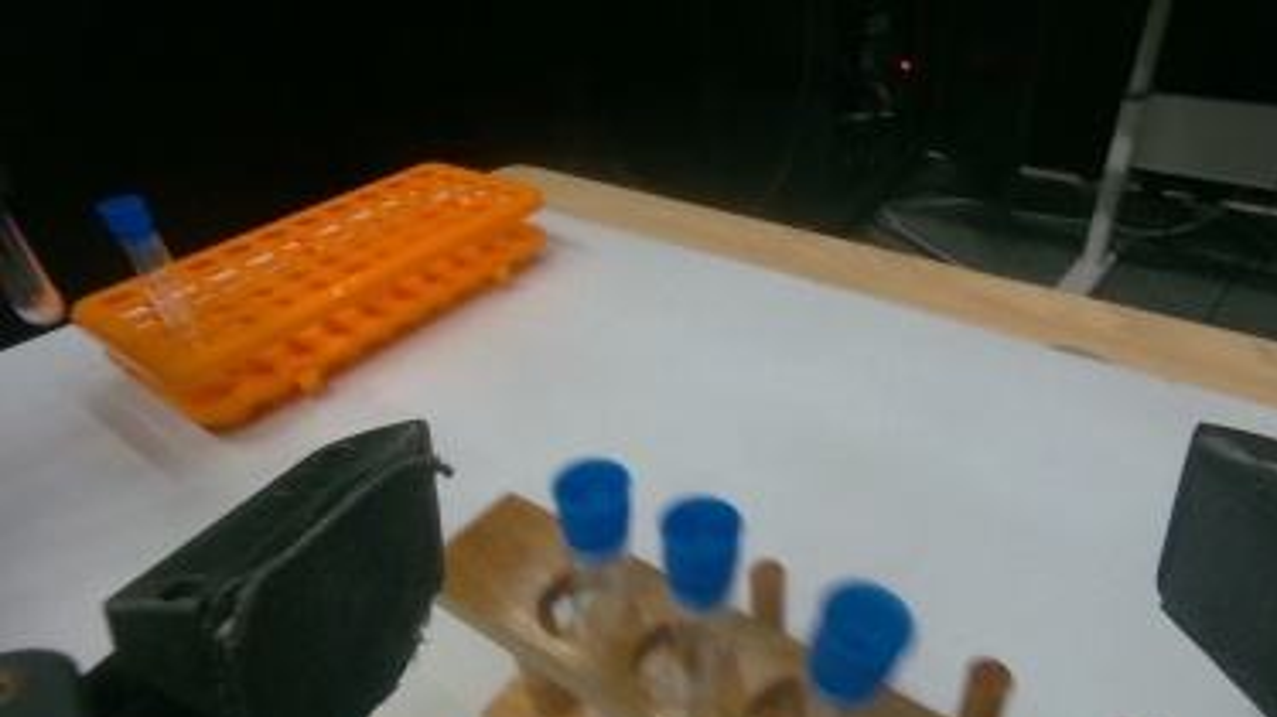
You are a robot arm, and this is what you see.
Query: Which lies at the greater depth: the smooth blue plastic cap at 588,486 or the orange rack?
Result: In terms of distance to the camera, between the smooth blue plastic cap at 588,486 and the orange rack the larger belongs to the orange rack.
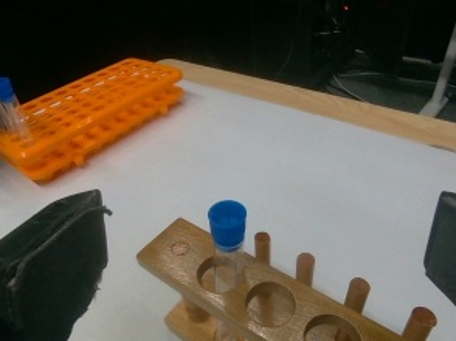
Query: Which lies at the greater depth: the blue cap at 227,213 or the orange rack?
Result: In terms of distance to the camera, between the blue cap at 227,213 and the orange rack the larger belongs to the orange rack.
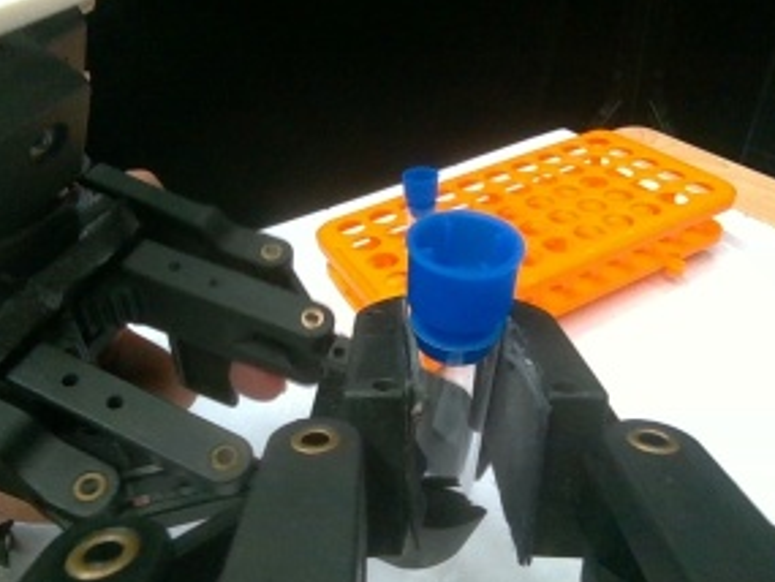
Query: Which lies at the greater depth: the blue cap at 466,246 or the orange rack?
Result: In terms of distance to the camera, between the blue cap at 466,246 and the orange rack the larger belongs to the orange rack.
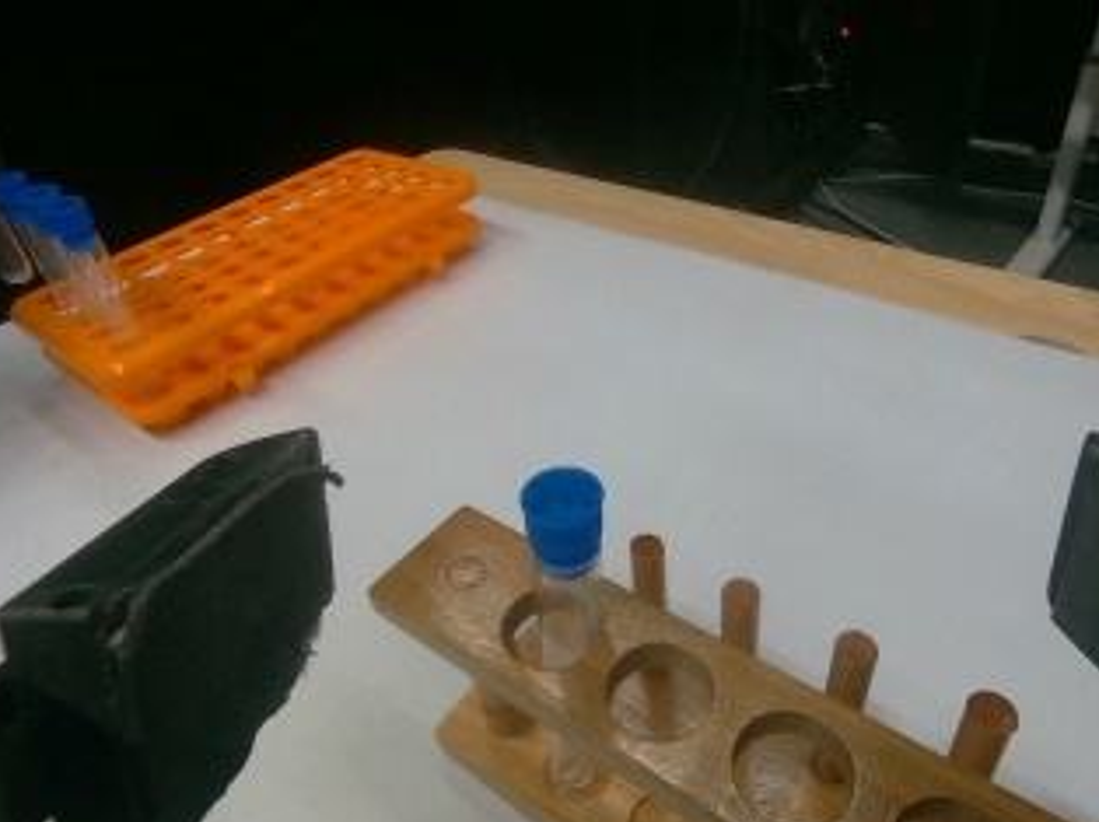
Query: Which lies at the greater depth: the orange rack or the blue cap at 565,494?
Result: In terms of distance to the camera, between the orange rack and the blue cap at 565,494 the larger belongs to the orange rack.
